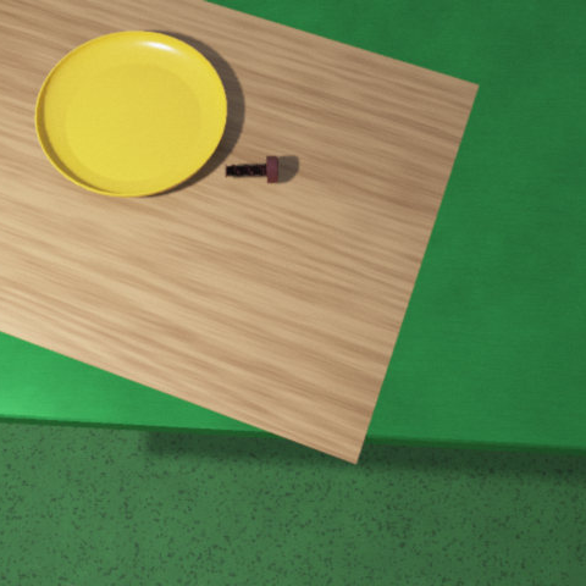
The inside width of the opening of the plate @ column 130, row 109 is 16 centimeters.
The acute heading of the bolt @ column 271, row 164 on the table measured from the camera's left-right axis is 3°.
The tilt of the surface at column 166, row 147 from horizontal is 0°.
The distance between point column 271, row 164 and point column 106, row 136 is 15 centimeters.
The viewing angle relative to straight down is 20°.
